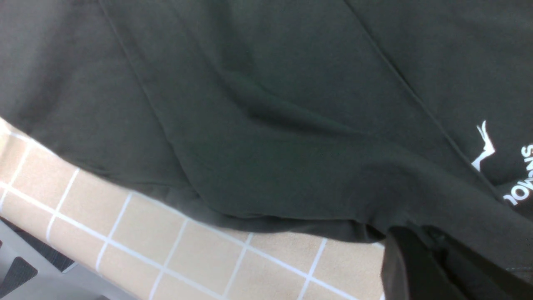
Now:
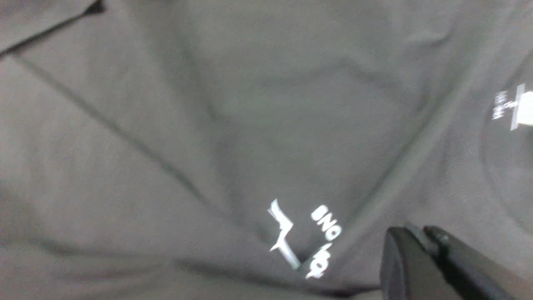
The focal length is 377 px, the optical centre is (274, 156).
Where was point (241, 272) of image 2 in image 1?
[422, 176]
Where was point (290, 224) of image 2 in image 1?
[492, 150]
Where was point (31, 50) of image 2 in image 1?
out of view
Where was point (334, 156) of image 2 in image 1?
out of view
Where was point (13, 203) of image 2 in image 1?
[240, 39]
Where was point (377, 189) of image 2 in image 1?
out of view
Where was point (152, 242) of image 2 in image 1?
[347, 116]
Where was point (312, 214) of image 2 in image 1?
[522, 149]
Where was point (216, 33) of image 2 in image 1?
out of view
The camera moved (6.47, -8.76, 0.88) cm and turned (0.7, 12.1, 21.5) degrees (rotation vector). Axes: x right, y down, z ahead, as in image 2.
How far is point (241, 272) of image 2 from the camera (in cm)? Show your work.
Match in image 1: (422, 176)
Lens distortion: small
Corrected for the turn = (422, 176) rotated by (-0.7, -12.1, -21.5) degrees = (336, 141)
Shift in y = 141 - 272 = -131 px
Pixels from centre = 141 - 156 = -15 px
Depth = (focal length * move down - pixels from centre * move ahead) / shift = (377 * (-8.76) - (-15) * 0.88) / (-131) = (-3302.52 - (-13.2)) / (-131) = -3289.32 / (-131) = 25.1 cm
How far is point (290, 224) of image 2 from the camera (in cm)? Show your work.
Match in image 1: (492, 150)
Lens distortion: small
Corrected for the turn = (492, 150) rotated by (-0.7, -12.1, -21.5) degrees = (383, 96)
Shift in y = 96 - 224 = -128 px
Pixels from centre = 96 - 156 = -60 px
Depth = (focal length * move down - pixels from centre * move ahead) / shift = (377 * (-8.76) - (-60) * 0.88) / (-128) = (-3302.52 - (-52.8)) / (-128) = -3249.72 / (-128) = 25.4 cm
